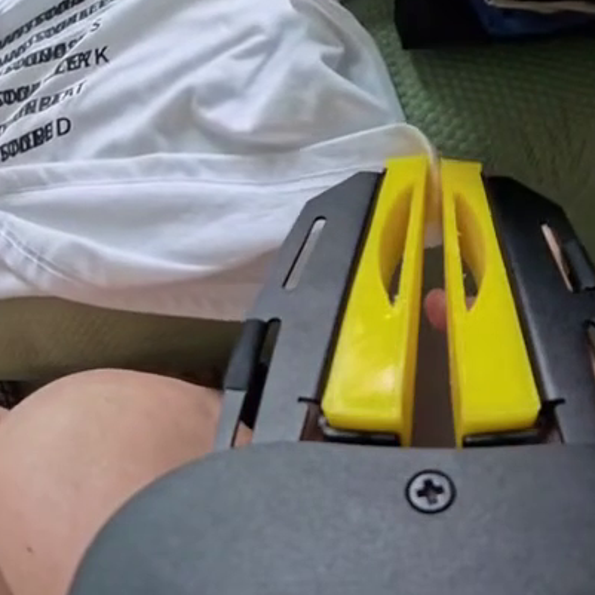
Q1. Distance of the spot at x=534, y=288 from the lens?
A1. 7cm

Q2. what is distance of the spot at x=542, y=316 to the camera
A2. 7cm

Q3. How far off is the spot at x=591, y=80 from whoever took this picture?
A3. 17cm

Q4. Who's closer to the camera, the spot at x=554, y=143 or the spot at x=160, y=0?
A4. the spot at x=554, y=143

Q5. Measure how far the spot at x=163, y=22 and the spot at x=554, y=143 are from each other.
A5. 27cm

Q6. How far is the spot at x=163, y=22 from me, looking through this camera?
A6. 25cm

